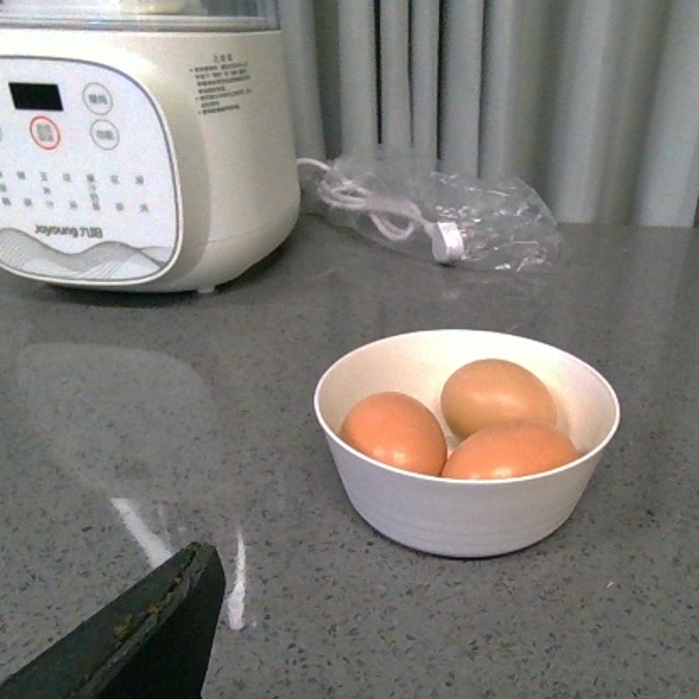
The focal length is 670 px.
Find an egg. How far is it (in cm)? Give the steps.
Pixel: (387, 426)
Endpoints: (352, 407), (447, 455)
Apparent size = sqrt((447 - 352)**2 + (455 - 407)**2) = 106 px
True size ~ 4.4 cm
Depth = focal length * true size / apparent size = 670 * 4.4 / 106 = 27.8 cm
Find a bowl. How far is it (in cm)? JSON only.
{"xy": [439, 515], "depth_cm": 23.2}
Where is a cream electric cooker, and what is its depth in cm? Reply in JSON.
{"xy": [113, 134], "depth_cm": 38.7}
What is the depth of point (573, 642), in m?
0.22
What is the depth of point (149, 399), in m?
0.35
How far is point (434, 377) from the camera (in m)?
0.32
